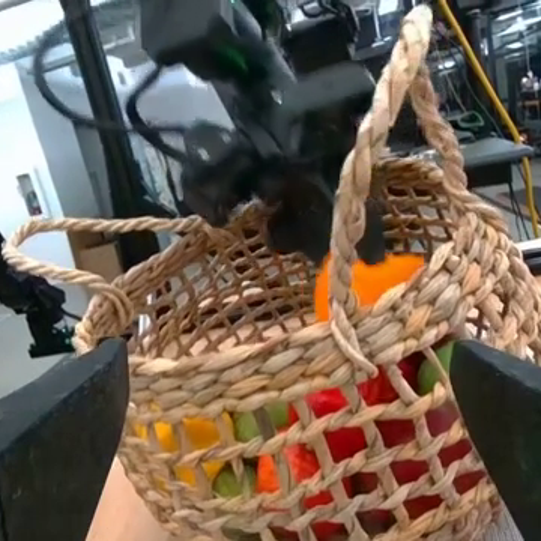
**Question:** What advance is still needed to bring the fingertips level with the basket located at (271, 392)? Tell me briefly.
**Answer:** About 6.7 centimeters along the axis.

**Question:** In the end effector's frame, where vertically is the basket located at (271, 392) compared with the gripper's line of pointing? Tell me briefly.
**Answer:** Nudge it 5.6 centimeters down.

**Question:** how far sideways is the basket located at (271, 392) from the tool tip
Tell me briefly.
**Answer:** That's 0.3 centimeters left.

